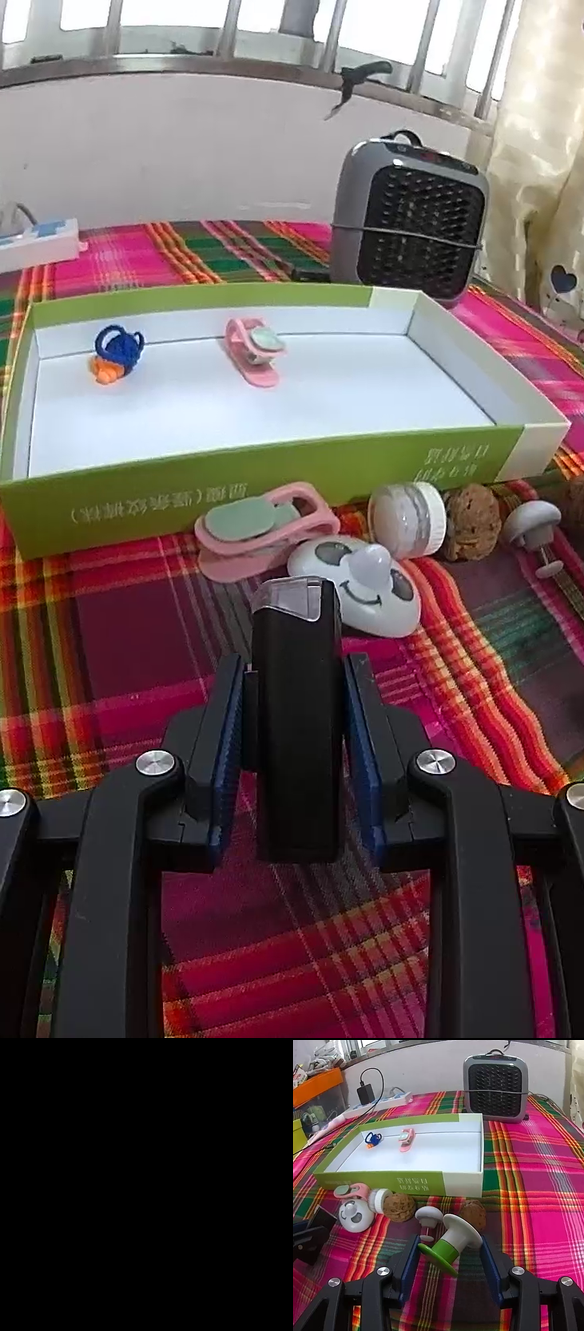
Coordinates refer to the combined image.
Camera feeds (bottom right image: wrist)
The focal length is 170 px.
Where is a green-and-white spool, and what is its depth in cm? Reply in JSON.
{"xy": [449, 1245], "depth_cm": 10.4}
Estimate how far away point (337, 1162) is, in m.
0.242
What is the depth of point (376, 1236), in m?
0.158
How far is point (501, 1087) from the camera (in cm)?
23.3
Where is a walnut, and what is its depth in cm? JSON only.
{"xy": [398, 1209], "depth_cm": 15.0}
